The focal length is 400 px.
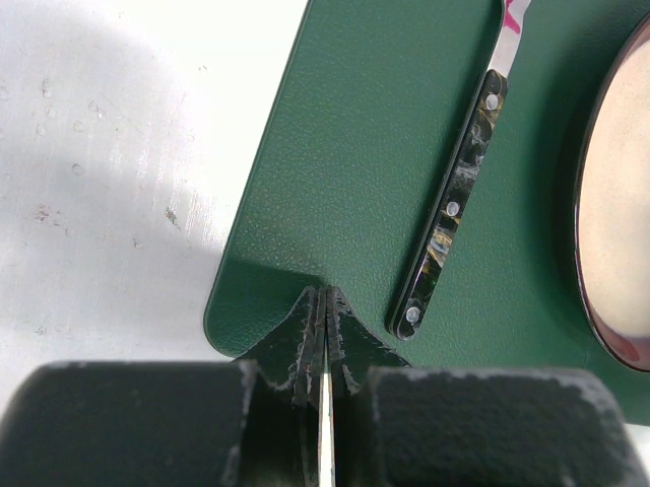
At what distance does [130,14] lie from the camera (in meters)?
0.115

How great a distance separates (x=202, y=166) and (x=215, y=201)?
0.012 metres

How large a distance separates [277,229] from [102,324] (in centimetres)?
6.4

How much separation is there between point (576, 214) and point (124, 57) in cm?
18.4

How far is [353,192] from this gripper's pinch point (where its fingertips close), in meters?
0.041

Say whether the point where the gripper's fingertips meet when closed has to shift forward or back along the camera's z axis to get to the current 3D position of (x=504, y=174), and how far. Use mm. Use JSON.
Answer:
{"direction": "forward", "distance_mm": 34}

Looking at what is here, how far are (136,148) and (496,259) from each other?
15.8cm

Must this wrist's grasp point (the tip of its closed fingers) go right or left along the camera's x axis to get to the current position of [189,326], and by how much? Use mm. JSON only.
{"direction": "left", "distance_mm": 46}

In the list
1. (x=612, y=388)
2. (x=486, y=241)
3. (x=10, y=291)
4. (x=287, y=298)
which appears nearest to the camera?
(x=10, y=291)

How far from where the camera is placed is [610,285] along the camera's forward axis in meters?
0.215

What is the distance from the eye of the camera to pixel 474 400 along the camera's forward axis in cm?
3.1

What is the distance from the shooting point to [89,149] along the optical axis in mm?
115

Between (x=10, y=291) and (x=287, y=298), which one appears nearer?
(x=10, y=291)

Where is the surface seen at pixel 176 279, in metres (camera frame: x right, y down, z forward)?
(-0.049, 0.010, 0.130)

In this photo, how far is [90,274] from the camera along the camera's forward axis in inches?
4.72

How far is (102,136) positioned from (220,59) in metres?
0.044

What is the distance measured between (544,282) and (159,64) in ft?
0.649

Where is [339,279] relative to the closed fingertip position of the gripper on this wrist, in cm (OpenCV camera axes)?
(0.5, -0.6, 0.6)

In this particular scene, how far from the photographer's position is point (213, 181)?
13.1cm

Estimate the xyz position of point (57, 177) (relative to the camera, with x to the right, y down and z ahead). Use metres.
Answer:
(-0.077, -0.020, 0.113)

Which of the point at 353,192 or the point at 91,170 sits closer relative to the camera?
the point at 91,170

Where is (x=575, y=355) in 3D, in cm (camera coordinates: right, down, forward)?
(14.2, 6.2, 22.4)

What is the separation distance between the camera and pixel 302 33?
0.136 meters

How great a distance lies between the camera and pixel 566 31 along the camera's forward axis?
0.188 meters

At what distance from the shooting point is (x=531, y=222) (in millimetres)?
194

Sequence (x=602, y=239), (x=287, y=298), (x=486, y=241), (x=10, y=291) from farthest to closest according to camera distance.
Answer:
(x=602, y=239), (x=486, y=241), (x=287, y=298), (x=10, y=291)

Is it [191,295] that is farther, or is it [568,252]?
[568,252]
